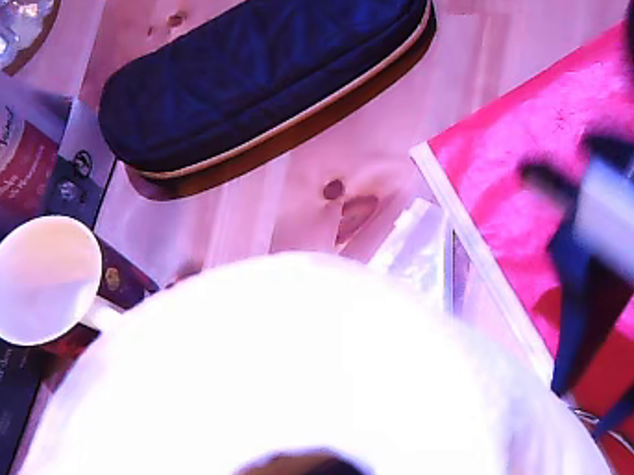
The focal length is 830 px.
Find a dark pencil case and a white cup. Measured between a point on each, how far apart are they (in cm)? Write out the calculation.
Dark pencil case: at (263, 67), depth: about 54.0 cm
White cup: at (45, 278), depth: about 50.7 cm
Difference across the image: about 18.7 cm
Depth difference = 54.0 - 50.7 = 3.3 cm
Total distance = sqrt(difference across the image^2 + depth difference^2) = sqrt(18.7^2 + 3.3^2) = 19.0 cm
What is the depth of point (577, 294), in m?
0.359
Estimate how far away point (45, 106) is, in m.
0.547
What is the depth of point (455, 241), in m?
0.522
